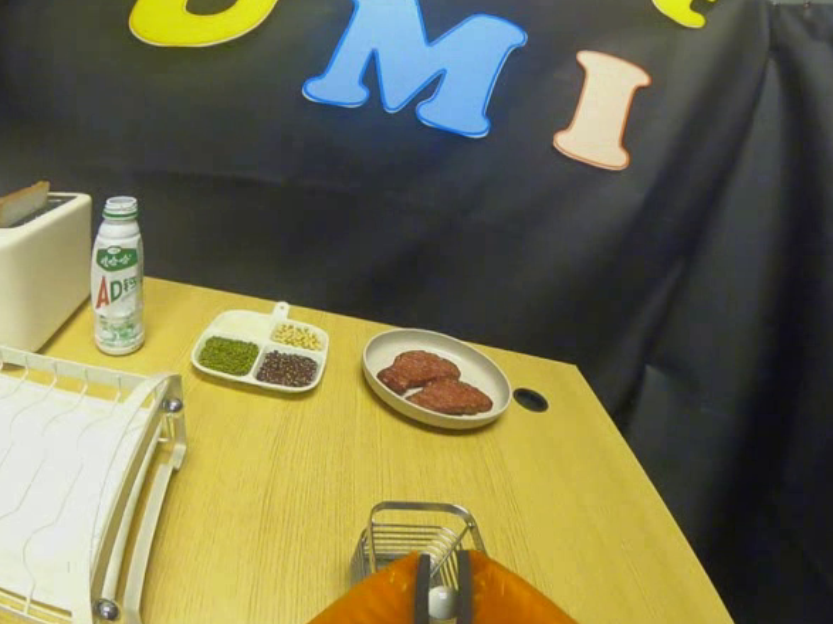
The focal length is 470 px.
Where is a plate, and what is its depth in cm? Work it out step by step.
Position in the image: (480, 373)
Opposite edges: (363, 351), (505, 408)
Apparent size = √((505 - 363)² + (408 - 351)²) = 153 px
Actual size ≈ 20.7 cm
Depth = focal length · actual size / apparent size = 470 · 20.7 / 153 = 63.6 cm
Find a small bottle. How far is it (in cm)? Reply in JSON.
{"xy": [115, 295], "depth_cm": 38.7}
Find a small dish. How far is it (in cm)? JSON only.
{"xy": [253, 326], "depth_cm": 57.0}
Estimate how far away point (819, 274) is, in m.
0.672
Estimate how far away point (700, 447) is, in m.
0.895
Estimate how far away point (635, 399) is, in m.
1.029
